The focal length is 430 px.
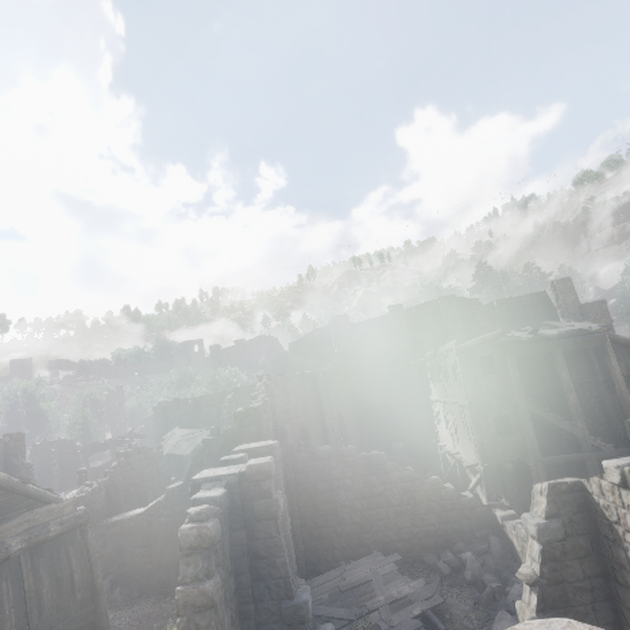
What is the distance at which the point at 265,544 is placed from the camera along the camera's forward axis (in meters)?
11.2

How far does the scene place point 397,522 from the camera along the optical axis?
1962 cm

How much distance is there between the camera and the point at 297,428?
937 inches

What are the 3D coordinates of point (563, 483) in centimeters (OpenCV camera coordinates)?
(611, 418, 1096)

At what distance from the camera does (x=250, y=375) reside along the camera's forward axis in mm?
65733

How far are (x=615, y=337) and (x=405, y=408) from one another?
17316mm

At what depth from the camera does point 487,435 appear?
2051 centimetres

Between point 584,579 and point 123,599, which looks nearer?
point 584,579

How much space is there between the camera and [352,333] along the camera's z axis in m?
38.5

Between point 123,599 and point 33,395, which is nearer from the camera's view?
point 123,599

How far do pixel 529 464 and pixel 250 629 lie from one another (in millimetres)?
14488

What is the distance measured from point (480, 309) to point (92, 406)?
6657 centimetres

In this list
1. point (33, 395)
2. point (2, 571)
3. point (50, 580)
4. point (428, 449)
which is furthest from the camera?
point (33, 395)

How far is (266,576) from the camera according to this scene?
437 inches

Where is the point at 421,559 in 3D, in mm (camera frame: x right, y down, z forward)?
(4591, 10592, 19192)

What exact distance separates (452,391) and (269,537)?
15222 millimetres

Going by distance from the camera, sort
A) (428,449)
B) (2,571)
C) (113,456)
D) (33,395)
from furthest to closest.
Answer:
(33,395) > (113,456) > (428,449) > (2,571)

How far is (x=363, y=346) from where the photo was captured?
38.1m

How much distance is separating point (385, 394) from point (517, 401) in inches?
677

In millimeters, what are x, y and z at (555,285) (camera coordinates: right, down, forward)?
(21228, -2552, 38674)

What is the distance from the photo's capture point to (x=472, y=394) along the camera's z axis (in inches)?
822

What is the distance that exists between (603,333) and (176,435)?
32.8m

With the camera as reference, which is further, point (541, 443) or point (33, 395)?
point (33, 395)
